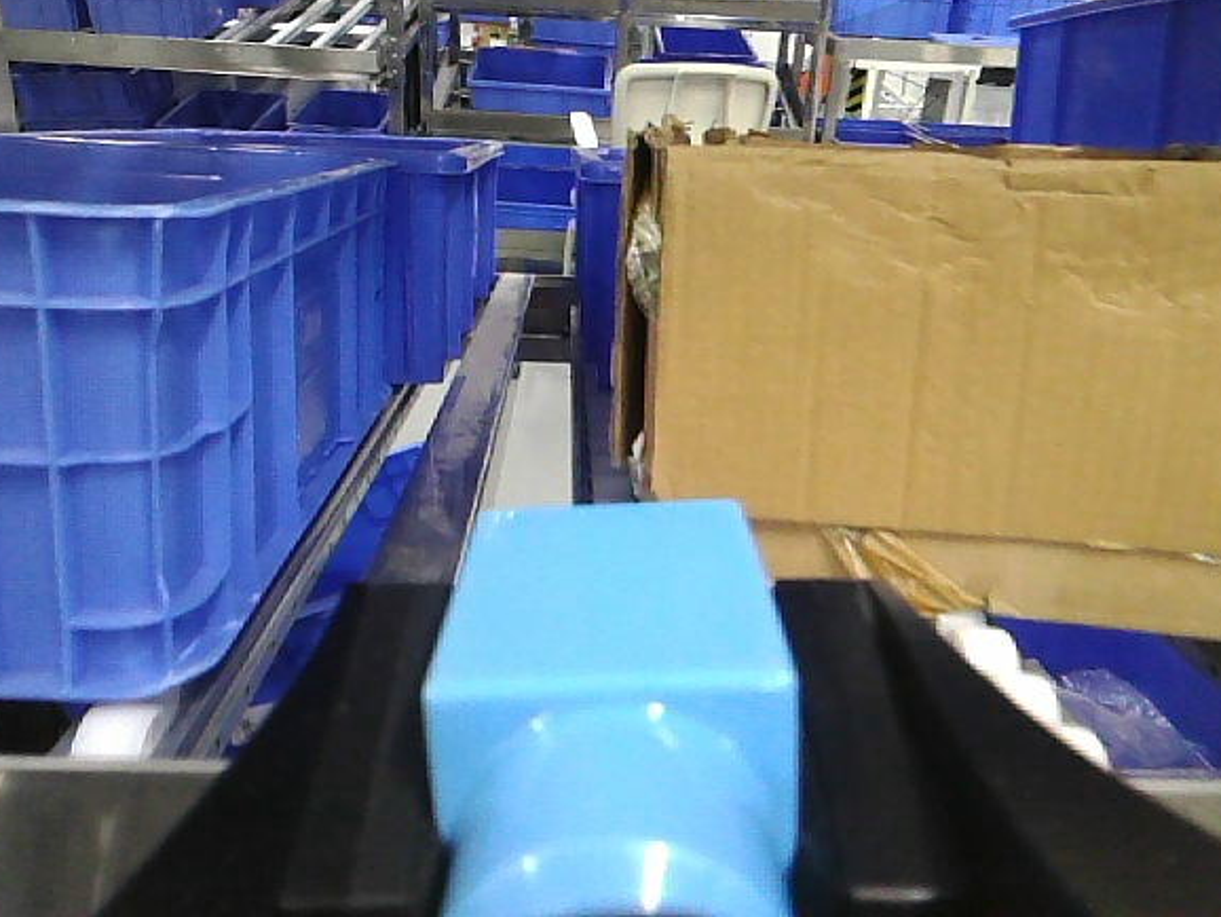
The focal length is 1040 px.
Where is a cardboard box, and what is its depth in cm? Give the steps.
Location: (949, 326)
Endpoints: (948, 570), (965, 152)
Apparent size = √((965 − 948)² + (570 − 152)²) = 418 px
True size ≈ 17.6 cm
Distance from the camera = focal length × true size / apparent size = 1040 × 17.6 / 418 = 43.8 cm
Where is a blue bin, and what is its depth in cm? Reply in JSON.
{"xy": [146, 368], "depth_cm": 32.5}
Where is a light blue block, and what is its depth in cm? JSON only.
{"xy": [607, 601], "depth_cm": 9.3}
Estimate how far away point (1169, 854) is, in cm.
6.6
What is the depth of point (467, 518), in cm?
48.4
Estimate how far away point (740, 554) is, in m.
0.100
